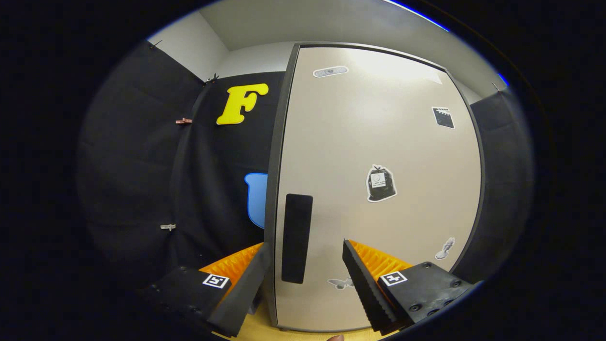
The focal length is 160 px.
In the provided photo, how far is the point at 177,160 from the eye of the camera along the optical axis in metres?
0.605

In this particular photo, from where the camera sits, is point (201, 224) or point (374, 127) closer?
point (374, 127)

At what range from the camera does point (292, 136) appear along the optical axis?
218mm

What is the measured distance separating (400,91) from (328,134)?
0.532 feet

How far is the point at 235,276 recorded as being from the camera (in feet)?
0.252

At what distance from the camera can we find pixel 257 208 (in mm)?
652

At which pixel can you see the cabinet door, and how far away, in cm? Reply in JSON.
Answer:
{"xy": [379, 140], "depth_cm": 19.3}

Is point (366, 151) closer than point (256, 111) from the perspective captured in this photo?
Yes

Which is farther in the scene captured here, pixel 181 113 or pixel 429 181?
pixel 181 113

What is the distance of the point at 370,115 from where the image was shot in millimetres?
198

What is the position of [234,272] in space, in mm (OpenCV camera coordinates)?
(-50, 84, 81)

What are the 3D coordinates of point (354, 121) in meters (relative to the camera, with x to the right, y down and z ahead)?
(0.073, -0.079, 0.202)

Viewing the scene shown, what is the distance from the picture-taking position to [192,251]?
54.4 cm

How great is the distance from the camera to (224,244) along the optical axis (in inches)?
23.88

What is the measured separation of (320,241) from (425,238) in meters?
0.170

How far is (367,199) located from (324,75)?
0.772 feet

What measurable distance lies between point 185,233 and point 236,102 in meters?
0.829

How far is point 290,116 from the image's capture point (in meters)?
0.222
